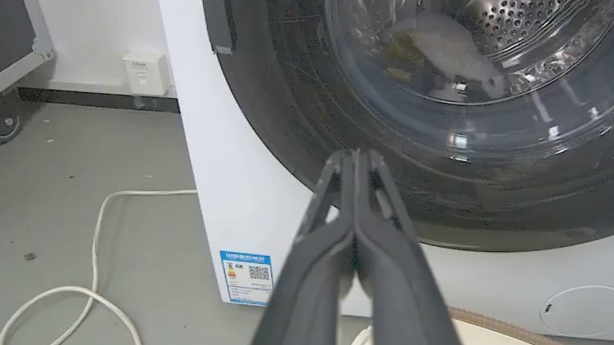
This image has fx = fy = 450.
Which has more distance from the camera: the spot at pixel (x=166, y=78) or the spot at pixel (x=549, y=48)? Answer in JSON.
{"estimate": "spot at pixel (x=166, y=78)"}
Which has more distance from the camera: the spot at pixel (x=462, y=299) or the spot at pixel (x=505, y=30)? Answer in JSON.
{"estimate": "spot at pixel (x=462, y=299)"}
Which has more distance from the camera: the spot at pixel (x=428, y=210) or the spot at pixel (x=127, y=42)? Answer in JSON.
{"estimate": "spot at pixel (x=127, y=42)"}
How far is the spot at pixel (x=127, y=42) from the spot at pixel (x=549, y=48) in cm? Answer in JSON.
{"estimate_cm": 100.3}
Could you tell me how far apart the spot at pixel (x=505, y=30) and the spot at pixel (x=428, y=210) really are in cm? Answer in JSON.
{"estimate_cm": 19.2}
How far away does the spot at pixel (x=173, y=248) sit from the point where this was shot in cm? Answer in JSON.
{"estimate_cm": 82.5}
